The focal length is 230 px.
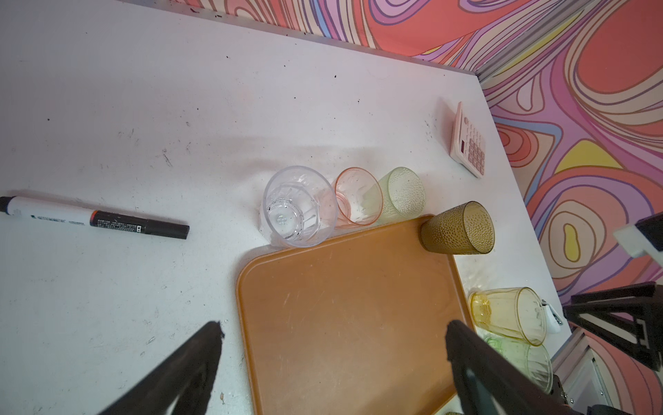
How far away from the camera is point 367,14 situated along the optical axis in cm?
45.5

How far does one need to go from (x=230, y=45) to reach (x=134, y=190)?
240 millimetres

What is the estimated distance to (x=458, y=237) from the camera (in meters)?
0.349

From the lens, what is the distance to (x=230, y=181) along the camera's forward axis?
0.304 metres

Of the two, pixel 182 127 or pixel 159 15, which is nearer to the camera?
pixel 182 127

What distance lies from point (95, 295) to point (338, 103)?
0.399m

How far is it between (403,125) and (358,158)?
149 mm

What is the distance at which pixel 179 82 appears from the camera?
30.6cm

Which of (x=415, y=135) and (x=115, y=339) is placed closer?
(x=115, y=339)

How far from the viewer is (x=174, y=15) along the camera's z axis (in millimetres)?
324

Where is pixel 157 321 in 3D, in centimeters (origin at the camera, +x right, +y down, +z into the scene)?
(-18.1, 11.2, 23.9)

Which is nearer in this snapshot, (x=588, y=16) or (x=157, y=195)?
(x=157, y=195)

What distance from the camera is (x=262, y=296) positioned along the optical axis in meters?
0.285

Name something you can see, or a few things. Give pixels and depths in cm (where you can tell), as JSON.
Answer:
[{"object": "pink calculator", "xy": [468, 142], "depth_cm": 53.9}, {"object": "clear glass", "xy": [299, 206]}, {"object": "marker", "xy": [93, 217], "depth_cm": 22.5}]

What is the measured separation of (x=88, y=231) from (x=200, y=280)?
0.113 m

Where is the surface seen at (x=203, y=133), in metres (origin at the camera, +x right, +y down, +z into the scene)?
(-0.170, -0.087, 0.303)

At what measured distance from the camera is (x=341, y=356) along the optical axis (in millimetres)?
311

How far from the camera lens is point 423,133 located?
51.2 cm
